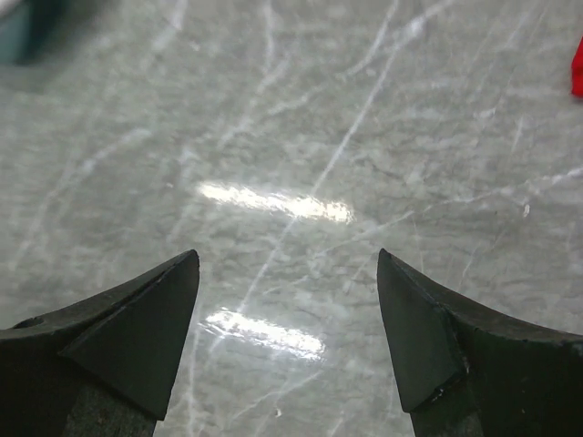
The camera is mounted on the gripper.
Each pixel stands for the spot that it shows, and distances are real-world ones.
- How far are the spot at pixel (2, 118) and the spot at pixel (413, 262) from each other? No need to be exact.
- The spot at pixel (413, 262) lies at a distance from the spot at pixel (2, 118) of about 56 cm.
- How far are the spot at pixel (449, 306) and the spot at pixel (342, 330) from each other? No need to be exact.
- The spot at pixel (342, 330) lies at a distance from the spot at pixel (449, 306) of about 23 cm.
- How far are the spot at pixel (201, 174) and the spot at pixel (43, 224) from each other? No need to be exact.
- The spot at pixel (43, 224) lies at a distance from the spot at pixel (201, 174) of about 22 cm.
